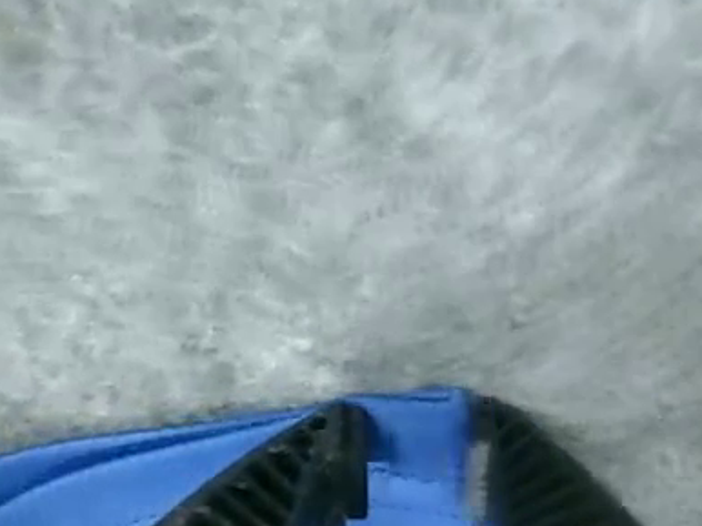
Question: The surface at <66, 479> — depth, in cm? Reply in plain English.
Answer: The depth is 12.6 centimeters.

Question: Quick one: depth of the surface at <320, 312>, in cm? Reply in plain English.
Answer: Around 11.3 centimeters.

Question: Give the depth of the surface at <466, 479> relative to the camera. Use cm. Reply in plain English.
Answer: Estimated at 11.6 centimeters.

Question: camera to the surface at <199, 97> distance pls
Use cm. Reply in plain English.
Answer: Somewhere near 10.2 centimeters.

